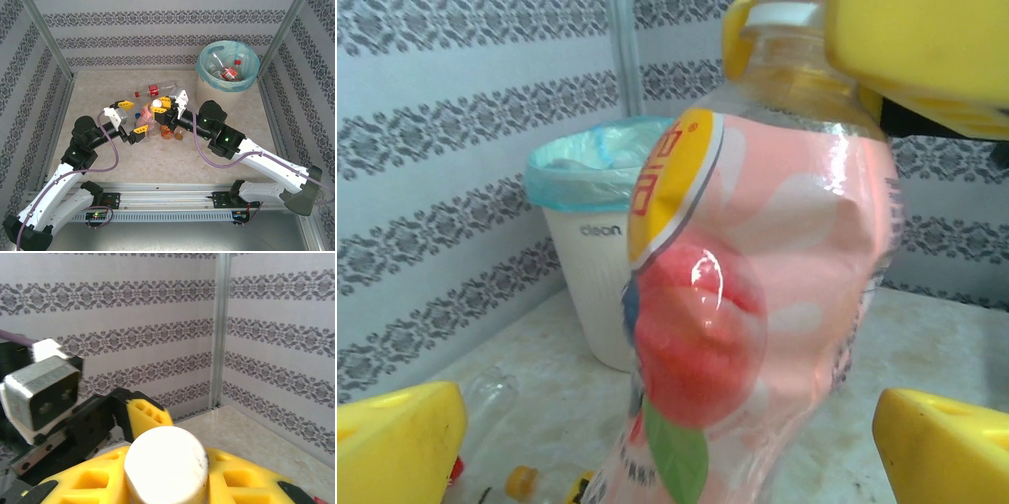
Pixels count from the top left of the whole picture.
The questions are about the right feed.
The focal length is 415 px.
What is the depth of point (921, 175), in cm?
66.2
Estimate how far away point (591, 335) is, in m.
0.59
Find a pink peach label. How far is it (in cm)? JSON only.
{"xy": [757, 295], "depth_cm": 8.4}
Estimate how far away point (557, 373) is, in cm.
59.9
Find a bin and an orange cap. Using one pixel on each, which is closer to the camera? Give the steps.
Bin: pixel (590, 264), depth ~ 49.5 cm
Orange cap: pixel (521, 482), depth ~ 40.5 cm
Depths: 40.5 < 49.5
Closer to the camera: orange cap
